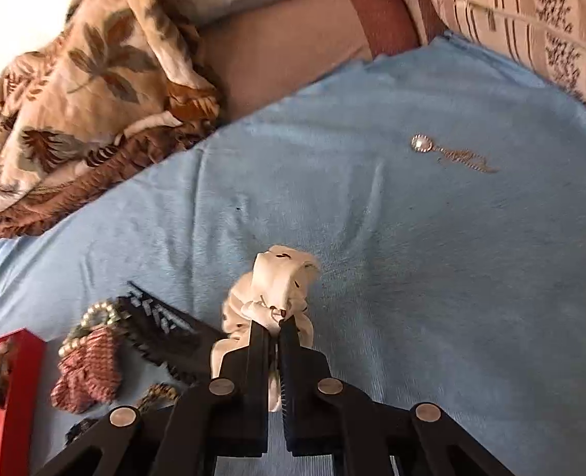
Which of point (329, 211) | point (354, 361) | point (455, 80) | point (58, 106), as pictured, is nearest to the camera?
point (354, 361)

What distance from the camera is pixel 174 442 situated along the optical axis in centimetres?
5.4

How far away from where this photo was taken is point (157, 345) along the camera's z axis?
19.9 cm

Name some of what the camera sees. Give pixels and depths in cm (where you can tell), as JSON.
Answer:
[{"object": "white dotted scrunchie", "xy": [277, 283], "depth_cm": 12.2}, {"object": "chain", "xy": [447, 152]}, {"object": "leaf-patterned blanket", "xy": [83, 100], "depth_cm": 36.2}]

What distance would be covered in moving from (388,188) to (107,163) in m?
0.438

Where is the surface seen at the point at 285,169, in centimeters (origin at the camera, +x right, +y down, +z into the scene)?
(-0.8, -7.2, 32.4)

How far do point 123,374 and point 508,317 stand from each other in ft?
0.975

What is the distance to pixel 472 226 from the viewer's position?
8.12 inches

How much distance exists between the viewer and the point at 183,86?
1.321 feet

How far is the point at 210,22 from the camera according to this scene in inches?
14.79

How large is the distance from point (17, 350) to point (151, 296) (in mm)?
221

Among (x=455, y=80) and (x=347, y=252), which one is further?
(x=455, y=80)

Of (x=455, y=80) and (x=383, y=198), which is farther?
(x=455, y=80)

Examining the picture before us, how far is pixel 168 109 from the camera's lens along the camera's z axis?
44.3cm

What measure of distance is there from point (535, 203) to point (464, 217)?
6.6 cm

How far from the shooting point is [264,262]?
0.129m

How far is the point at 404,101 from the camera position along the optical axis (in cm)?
32.9

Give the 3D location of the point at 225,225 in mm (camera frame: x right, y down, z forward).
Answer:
(-65, -12, 301)
